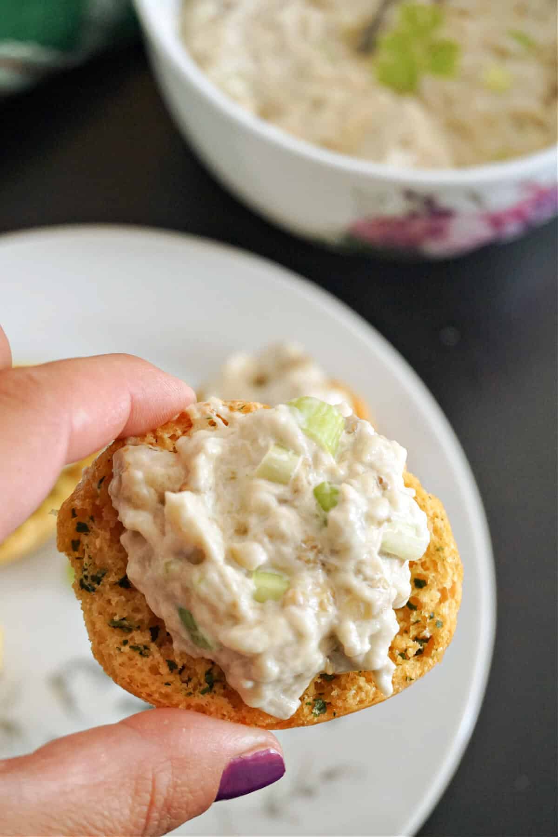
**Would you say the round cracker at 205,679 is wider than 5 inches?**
No

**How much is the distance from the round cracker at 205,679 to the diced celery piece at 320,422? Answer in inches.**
Approximately 1.6 inches

